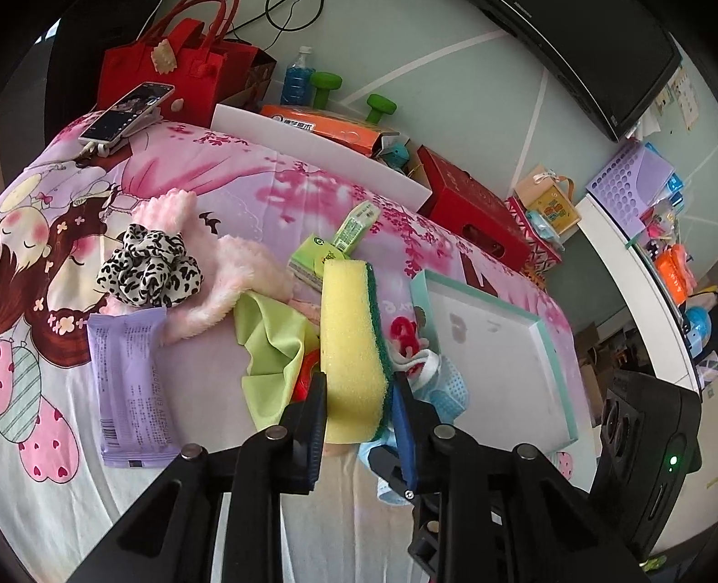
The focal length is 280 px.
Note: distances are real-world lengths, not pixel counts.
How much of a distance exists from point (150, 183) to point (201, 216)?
0.287ft

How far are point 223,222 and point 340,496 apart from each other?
0.265 meters

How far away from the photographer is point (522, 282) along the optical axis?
55.0cm

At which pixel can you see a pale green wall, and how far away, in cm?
[448, 101], 59.0 cm

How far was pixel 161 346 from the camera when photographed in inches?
6.21

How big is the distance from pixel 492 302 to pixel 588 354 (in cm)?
157.1

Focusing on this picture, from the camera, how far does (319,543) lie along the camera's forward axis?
12.9 centimetres

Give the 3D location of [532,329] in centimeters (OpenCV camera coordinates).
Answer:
(31.8, 6.4, 43.9)

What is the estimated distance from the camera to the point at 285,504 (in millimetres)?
139

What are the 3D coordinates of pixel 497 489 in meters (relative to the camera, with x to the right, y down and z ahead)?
(0.042, 0.058, 0.060)

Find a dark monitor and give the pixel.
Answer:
(598, 55)

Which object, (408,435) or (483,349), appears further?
(483,349)

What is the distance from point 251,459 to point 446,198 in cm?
57.2

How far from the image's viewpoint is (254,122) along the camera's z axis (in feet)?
1.209

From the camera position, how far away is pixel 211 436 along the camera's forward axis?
144 millimetres

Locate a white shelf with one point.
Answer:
[630,268]

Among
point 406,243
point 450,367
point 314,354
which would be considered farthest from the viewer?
point 406,243

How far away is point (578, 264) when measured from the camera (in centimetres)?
102.8

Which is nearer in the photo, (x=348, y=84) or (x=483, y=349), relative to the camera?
(x=483, y=349)

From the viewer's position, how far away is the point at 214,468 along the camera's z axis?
2.44 inches
